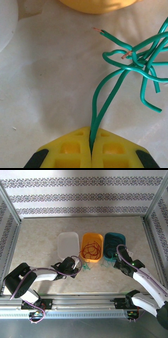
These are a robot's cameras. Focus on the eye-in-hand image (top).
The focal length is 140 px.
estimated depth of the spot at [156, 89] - 4.2 inches
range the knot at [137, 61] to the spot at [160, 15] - 2.6 inches
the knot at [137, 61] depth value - 3.7 inches
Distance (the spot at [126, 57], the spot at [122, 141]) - 2.5 inches
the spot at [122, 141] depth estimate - 2.8 inches
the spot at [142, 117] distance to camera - 4.0 inches
